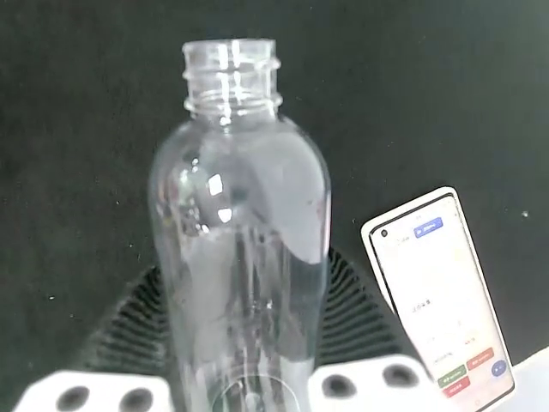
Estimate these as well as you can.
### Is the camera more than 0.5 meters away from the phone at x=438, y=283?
No

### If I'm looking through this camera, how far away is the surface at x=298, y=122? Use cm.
About 23.7 centimeters.

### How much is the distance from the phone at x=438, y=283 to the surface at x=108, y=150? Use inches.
Straight line: 8.8 inches.

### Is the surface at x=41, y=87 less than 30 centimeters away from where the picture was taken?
Yes

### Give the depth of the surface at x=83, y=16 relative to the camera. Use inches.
8.2 inches.

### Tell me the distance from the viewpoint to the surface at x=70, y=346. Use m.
0.212 meters from the camera.

